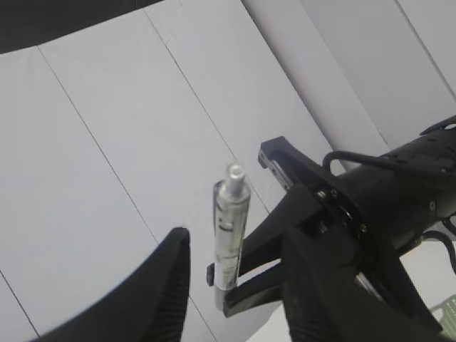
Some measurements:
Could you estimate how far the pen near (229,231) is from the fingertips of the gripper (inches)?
roughly 0.3 inches

